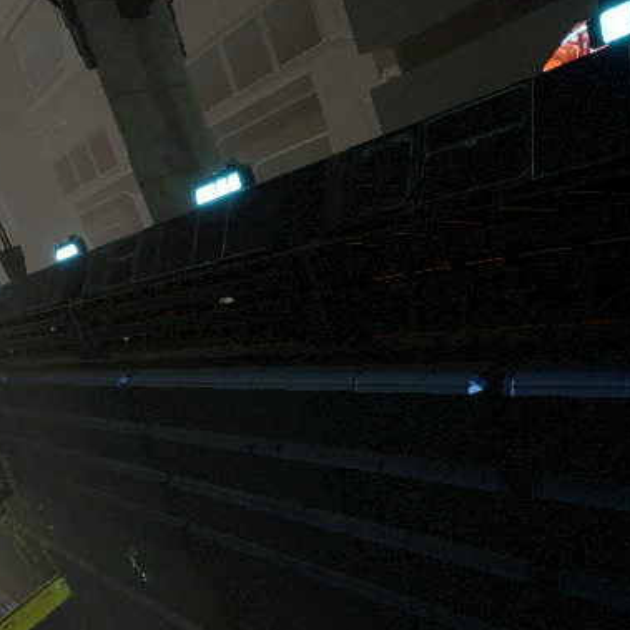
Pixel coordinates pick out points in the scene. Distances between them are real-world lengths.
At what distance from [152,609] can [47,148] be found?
32.5 m

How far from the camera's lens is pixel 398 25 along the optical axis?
47.2 ft

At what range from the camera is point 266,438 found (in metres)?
6.62

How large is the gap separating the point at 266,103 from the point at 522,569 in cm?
2166

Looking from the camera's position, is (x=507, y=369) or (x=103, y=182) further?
(x=103, y=182)

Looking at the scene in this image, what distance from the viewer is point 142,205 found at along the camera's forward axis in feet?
101

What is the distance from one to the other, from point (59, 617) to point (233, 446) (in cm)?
1319

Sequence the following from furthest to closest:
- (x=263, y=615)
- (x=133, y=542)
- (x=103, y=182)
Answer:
(x=103, y=182) > (x=133, y=542) > (x=263, y=615)

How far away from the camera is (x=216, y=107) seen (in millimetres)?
24442

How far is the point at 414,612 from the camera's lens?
6.25 m

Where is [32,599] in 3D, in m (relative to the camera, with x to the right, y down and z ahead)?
(-8.69, 8.70, 15.25)

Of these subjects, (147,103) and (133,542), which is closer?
(147,103)

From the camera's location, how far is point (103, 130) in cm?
3044

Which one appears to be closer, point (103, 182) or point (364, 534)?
point (364, 534)

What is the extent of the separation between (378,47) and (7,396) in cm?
1379

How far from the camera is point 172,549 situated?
9739 millimetres

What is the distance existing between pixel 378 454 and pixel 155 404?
3790mm

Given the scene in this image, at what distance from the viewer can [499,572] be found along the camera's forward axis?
529 centimetres

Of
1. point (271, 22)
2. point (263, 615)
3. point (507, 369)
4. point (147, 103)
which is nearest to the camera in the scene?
point (507, 369)

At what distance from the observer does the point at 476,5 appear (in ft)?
47.6

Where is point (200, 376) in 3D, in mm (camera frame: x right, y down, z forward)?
(-1632, 851, 7236)

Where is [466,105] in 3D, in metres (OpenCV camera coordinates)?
(1.28, -1.85, 4.91)

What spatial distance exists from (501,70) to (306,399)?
440 inches
